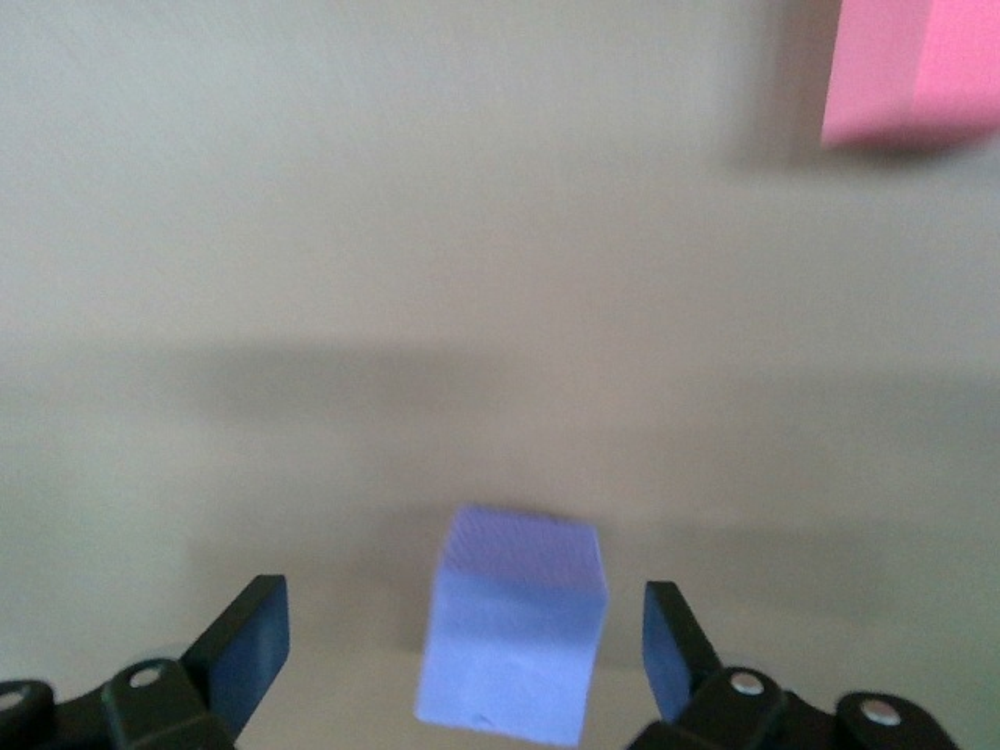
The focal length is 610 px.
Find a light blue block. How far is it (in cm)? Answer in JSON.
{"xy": [519, 605], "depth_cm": 20.2}
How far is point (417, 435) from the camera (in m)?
0.256
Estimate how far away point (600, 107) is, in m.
0.219
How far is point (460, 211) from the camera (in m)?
0.232
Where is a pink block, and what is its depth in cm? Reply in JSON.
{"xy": [914, 77], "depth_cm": 15.6}
